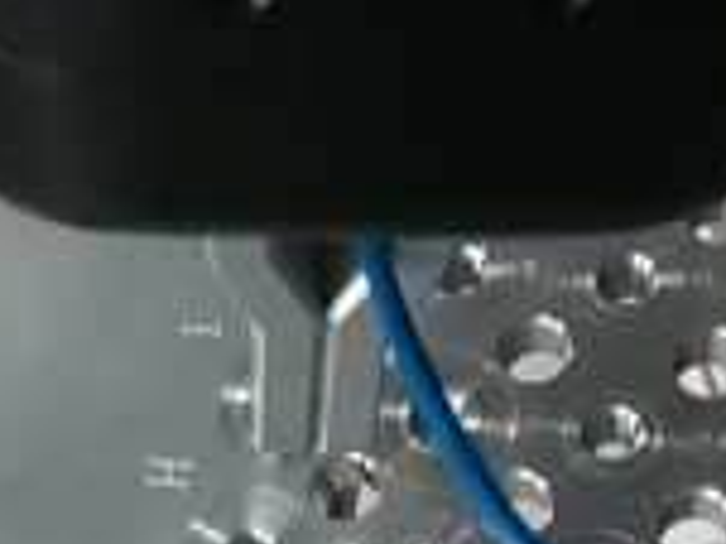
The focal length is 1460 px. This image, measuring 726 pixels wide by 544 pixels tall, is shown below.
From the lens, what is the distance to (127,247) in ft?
0.653

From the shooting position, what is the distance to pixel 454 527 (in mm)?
173

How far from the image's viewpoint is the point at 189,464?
182mm

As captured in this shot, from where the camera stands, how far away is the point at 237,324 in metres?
0.191

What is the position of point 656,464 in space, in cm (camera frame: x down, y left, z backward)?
(2.2, -3.4, -17.2)

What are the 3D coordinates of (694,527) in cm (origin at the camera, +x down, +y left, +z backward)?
(2.9, -3.7, -16.8)

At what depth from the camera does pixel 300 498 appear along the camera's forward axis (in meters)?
0.178

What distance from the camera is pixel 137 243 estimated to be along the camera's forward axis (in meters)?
0.199

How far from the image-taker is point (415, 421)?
180 millimetres

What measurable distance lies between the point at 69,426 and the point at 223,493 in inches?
0.94

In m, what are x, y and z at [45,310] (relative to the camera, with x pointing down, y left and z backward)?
(0.005, 0.043, -0.197)

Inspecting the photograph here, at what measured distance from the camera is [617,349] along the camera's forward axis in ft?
0.588

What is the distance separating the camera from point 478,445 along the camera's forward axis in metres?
0.177
